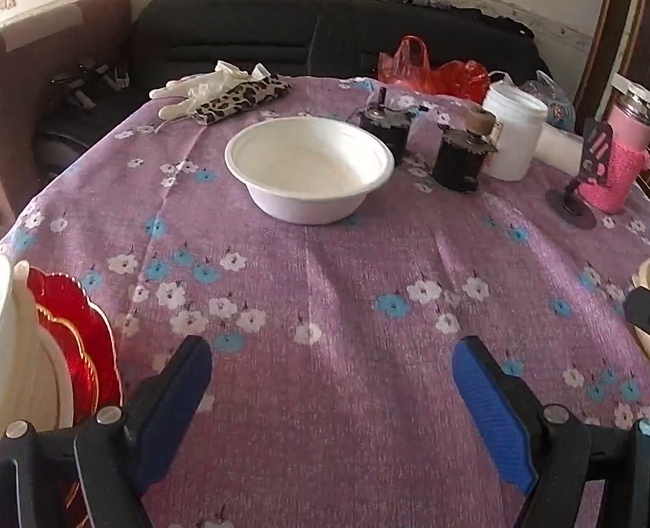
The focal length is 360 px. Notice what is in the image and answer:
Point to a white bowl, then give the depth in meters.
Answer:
(309, 166), 0.365 meters

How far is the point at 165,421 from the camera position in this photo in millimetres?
78

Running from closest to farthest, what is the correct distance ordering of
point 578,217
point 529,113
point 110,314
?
point 110,314, point 529,113, point 578,217

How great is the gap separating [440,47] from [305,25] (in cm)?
54.1

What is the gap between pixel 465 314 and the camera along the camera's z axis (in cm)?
26.3

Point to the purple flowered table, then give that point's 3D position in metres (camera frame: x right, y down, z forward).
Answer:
(334, 292), at (0.007, 0.021, 0.267)

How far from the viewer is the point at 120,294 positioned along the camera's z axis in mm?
244

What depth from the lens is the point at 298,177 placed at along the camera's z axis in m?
0.359

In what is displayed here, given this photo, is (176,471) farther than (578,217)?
No

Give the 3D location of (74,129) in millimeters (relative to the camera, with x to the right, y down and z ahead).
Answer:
(-860, -440, 941)

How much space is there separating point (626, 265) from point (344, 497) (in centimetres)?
39.9

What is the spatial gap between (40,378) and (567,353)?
1.159 ft

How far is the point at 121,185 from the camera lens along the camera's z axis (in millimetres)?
333

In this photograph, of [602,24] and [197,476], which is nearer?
[197,476]

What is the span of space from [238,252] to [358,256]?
0.324 feet

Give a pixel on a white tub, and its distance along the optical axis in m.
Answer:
(512,131), 0.364 m

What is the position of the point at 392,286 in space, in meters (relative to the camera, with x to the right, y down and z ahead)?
(0.053, 0.018, 0.279)

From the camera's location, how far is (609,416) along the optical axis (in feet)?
0.647

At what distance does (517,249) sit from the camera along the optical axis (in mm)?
318

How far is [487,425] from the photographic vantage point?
0.085 metres
